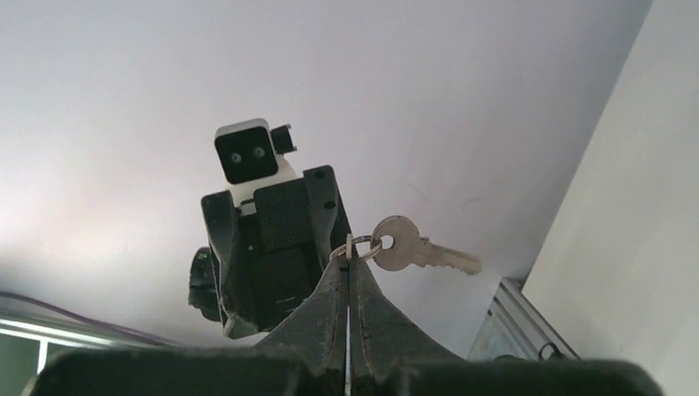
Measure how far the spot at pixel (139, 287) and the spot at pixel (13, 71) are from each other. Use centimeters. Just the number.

38.4

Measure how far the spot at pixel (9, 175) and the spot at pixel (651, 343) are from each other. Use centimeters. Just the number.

92.1

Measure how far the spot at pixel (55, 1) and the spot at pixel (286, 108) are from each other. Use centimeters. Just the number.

35.3

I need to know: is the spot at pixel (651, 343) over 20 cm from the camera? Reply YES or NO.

YES

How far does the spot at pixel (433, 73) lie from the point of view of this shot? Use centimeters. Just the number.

69.0

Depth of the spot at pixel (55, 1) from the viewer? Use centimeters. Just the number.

62.6

